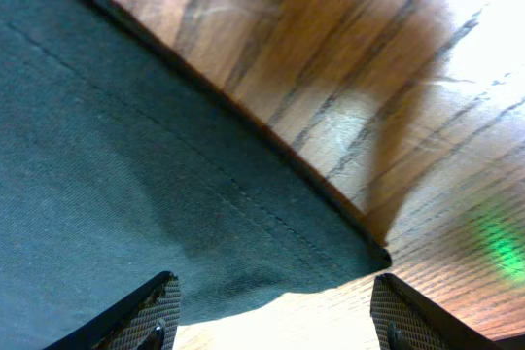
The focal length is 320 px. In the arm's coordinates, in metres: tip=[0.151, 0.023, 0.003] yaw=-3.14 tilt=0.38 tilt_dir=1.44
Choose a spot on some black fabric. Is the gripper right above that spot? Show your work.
Black fabric: at (127, 188)
Spot straight below the gripper: (277, 252)
Error right in the picture ≈ -0.042 m
Error up in the picture ≈ 0.025 m
Picture right, in the arm's axes = (cos(yaw), sin(yaw)) = (cos(-3.14), sin(-3.14)) = (-1.000, -0.002)
Picture up, in the arm's axes = (-sin(yaw), cos(yaw)) = (0.002, -1.000)
Move = error right × picture right + error up × picture up = -0.042 × (-1.000, -0.002) + 0.025 × (0.002, -1.000) = (0.042, -0.025) m
New position = tip + move = (0.151, 0.023) + (0.042, -0.025) = (0.193, -0.002) m
Length of the move = √(0.042² + (-0.025)²) = 0.049 m
Lined up (within 0.02 m)? 0.049 ≥ 0.02, so no
